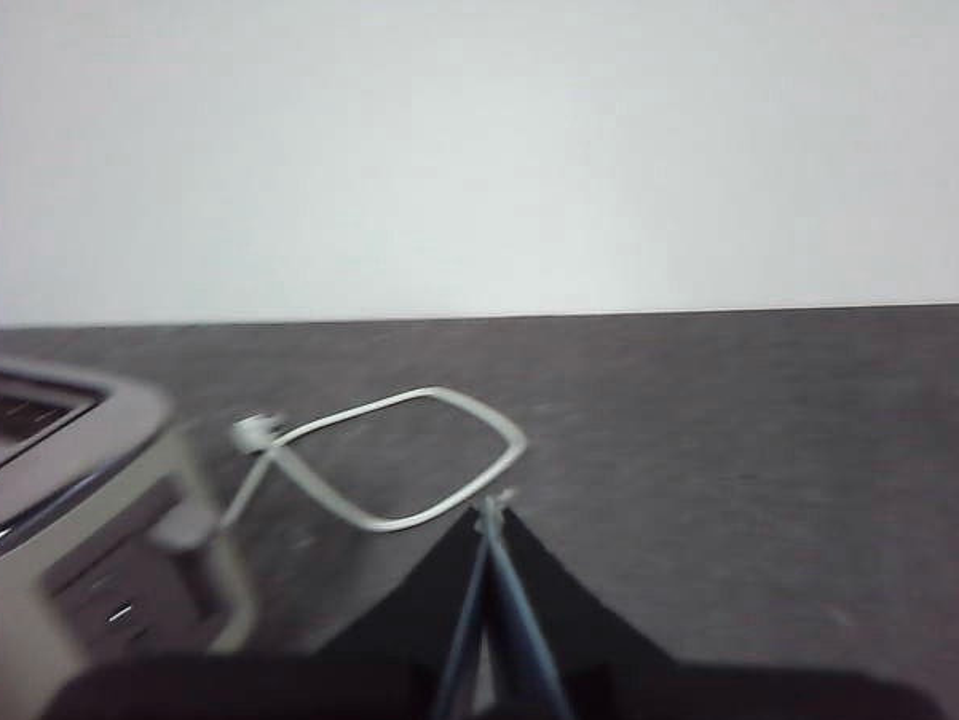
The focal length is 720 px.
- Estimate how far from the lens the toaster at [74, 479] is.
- around 13.0 inches
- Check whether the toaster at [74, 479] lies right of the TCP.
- no
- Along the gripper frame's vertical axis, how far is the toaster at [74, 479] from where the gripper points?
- down by 3.5 inches
